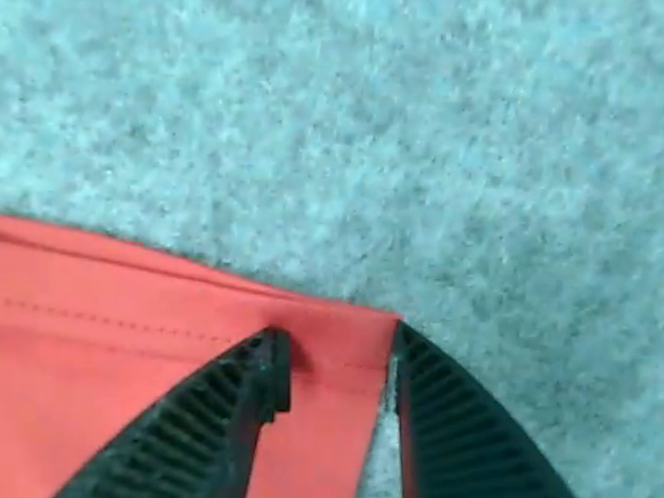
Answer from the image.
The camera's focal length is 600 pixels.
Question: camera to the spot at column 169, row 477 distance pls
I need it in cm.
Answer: 8.8 cm

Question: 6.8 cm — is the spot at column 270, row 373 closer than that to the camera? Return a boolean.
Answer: False

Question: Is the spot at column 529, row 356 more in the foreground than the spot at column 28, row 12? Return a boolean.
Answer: False

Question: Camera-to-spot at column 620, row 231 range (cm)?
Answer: 12.0 cm

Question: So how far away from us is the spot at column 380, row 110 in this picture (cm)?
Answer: 11.2 cm

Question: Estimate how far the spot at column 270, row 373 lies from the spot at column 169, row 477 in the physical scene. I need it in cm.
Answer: 3.0 cm

